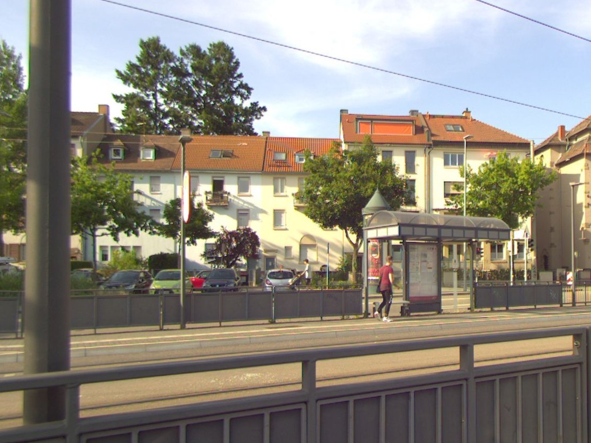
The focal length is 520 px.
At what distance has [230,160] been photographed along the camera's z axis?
1956 inches

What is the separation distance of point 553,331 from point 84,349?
31.9 feet

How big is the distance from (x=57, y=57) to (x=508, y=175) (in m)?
38.9

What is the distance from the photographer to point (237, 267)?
4352 cm

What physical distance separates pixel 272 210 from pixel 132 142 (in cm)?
1505

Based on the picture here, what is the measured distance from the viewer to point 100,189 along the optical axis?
25.3m

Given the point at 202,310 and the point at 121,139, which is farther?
the point at 121,139

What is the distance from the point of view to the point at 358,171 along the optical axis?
1422 inches

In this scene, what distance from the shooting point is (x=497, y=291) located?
17.5 meters

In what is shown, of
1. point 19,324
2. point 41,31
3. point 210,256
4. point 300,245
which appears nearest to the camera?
point 41,31

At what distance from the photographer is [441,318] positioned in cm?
1282

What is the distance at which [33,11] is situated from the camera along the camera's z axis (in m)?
1.50

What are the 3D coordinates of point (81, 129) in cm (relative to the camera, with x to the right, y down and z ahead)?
(-1882, -782, 4989)

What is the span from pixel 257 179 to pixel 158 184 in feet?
28.8

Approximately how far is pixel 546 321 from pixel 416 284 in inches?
161

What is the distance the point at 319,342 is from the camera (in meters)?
10.3

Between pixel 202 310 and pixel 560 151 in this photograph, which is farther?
pixel 560 151

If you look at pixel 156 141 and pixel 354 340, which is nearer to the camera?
pixel 354 340

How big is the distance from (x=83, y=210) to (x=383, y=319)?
16640 mm

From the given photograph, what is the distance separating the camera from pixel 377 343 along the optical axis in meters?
9.95

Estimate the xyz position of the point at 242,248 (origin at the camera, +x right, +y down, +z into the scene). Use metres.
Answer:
(-4.16, 2.16, 42.50)

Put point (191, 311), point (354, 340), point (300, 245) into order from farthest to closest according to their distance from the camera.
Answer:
point (300, 245) > point (191, 311) > point (354, 340)

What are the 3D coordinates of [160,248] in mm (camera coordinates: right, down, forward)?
(-10485, 2101, 43005)
